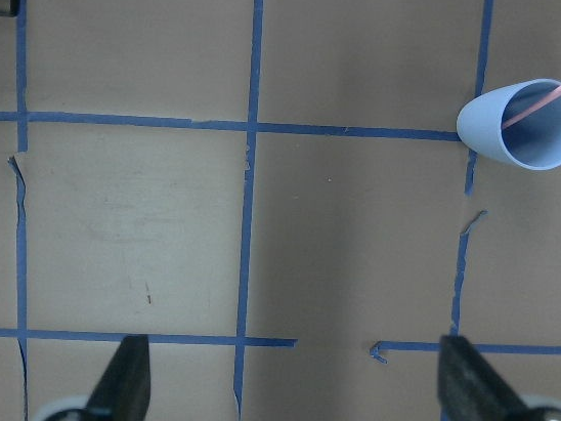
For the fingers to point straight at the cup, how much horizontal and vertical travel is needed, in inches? 10.3 right / 2.2 up
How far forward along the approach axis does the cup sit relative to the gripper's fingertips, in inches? 12.2
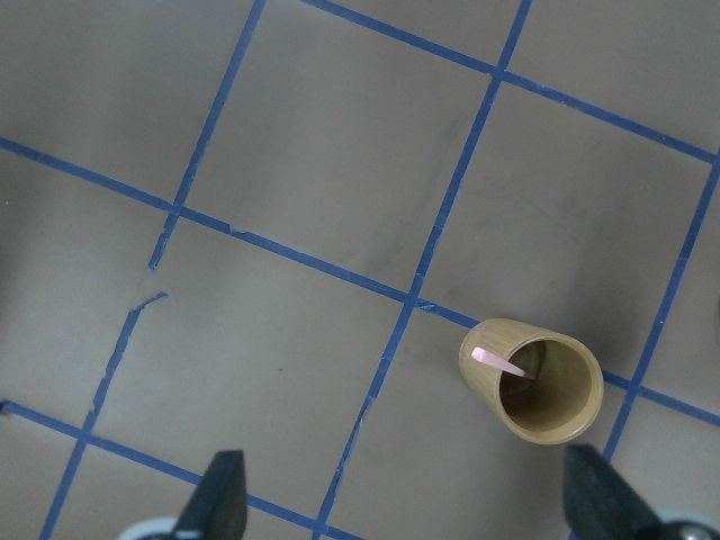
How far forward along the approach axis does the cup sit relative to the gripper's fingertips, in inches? 10.6
